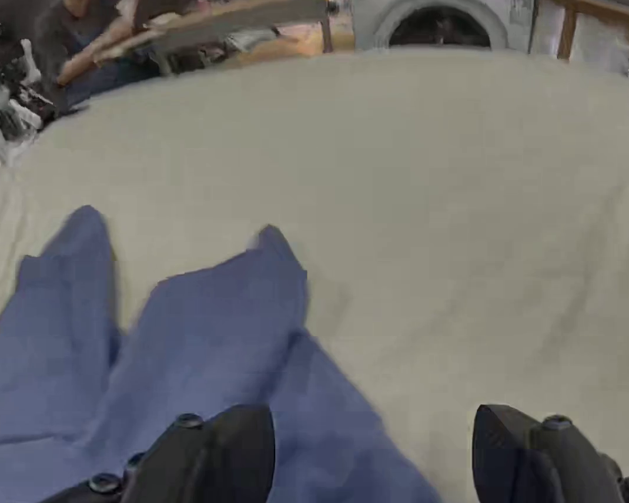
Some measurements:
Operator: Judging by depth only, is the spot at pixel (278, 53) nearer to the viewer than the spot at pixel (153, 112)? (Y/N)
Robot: N
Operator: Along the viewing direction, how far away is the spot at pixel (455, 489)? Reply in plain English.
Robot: About 132 mm from the camera.
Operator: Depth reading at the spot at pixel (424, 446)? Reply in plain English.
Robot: It's 153 mm away.
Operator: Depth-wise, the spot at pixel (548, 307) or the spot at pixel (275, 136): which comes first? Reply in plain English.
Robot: It looks like the spot at pixel (548, 307) is nearer.
